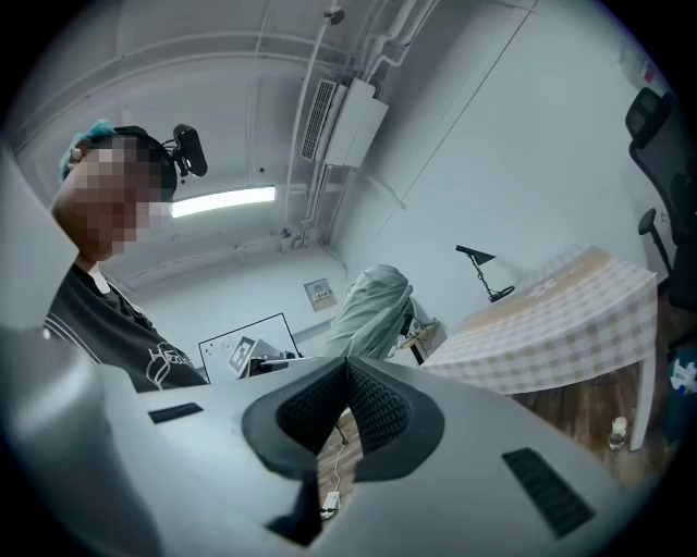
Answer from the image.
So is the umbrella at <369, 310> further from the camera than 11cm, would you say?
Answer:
yep
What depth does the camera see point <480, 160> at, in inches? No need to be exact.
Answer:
approximately 37in
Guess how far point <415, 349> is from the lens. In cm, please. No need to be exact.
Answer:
approximately 170cm
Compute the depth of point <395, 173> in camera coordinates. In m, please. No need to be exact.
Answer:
approximately 1.64m
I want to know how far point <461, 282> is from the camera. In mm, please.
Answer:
approximately 1393mm
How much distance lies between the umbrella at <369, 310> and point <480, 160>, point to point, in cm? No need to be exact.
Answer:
approximately 158cm
